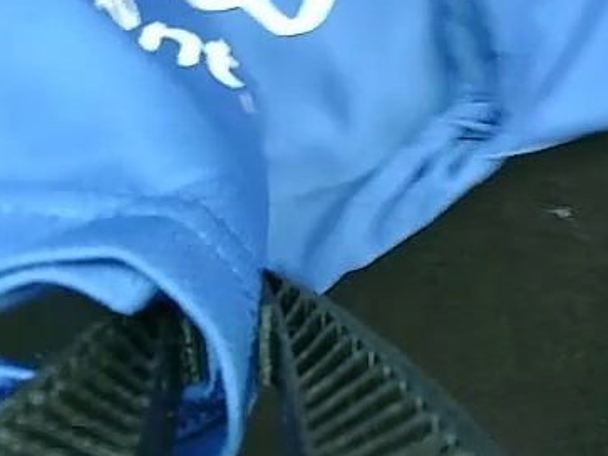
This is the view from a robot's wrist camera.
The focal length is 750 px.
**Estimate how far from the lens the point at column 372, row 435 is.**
The point at column 372, row 435 is at a depth of 94 millimeters.

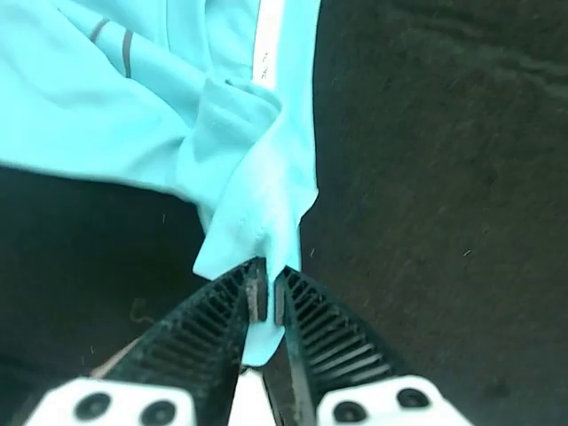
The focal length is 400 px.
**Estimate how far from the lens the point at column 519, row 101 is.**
The point at column 519, row 101 is at a depth of 189 millimeters.

